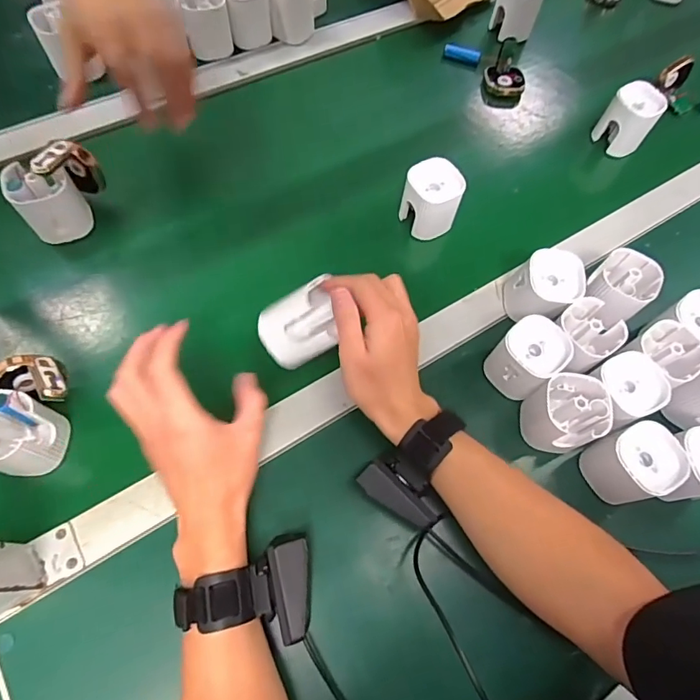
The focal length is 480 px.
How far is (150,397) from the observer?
13.21 inches

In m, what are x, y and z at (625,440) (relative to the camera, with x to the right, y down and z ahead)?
(0.232, 0.077, 0.394)

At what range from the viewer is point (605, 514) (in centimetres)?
41.6

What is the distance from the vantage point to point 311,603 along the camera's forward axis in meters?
0.38

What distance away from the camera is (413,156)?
2.054 ft

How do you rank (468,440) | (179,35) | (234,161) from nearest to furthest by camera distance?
(468,440) < (179,35) < (234,161)

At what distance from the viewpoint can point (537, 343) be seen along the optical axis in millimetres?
426

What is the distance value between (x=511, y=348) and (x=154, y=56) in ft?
1.34

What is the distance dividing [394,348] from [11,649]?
0.36 m

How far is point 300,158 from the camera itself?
667mm

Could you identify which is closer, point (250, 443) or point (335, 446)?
point (250, 443)

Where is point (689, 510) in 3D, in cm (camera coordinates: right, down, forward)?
(30.4, 14.4, 41.6)

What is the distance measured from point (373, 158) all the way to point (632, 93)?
332mm

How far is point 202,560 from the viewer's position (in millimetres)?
330

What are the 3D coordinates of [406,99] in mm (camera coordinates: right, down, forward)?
(78, -343, 651)

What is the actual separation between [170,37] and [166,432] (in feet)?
1.16

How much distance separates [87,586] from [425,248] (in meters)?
0.49

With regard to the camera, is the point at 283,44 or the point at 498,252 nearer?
the point at 498,252

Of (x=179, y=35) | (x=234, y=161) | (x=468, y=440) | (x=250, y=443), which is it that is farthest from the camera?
(x=234, y=161)

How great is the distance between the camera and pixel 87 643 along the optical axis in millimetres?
362

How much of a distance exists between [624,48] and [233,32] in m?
0.69

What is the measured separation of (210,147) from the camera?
25.55 inches

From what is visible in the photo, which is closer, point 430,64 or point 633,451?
point 633,451
